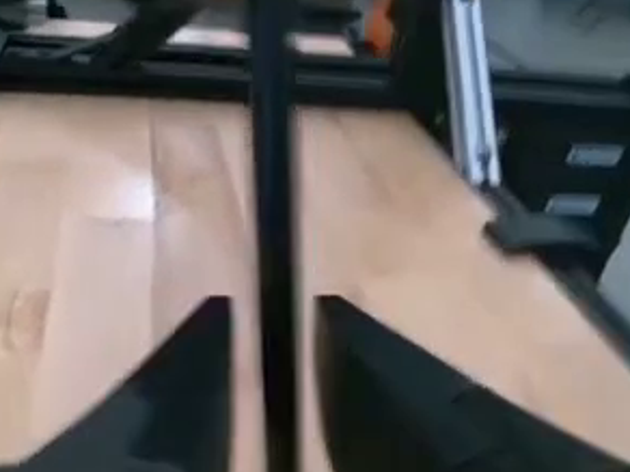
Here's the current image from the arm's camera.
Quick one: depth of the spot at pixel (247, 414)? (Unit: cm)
24.7cm
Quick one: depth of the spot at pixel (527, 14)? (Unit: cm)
396.8cm
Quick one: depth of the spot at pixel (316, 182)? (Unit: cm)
41.2cm
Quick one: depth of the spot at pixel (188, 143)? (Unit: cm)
43.0cm
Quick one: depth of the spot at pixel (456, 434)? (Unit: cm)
6.7cm
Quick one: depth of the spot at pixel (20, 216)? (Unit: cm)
32.5cm
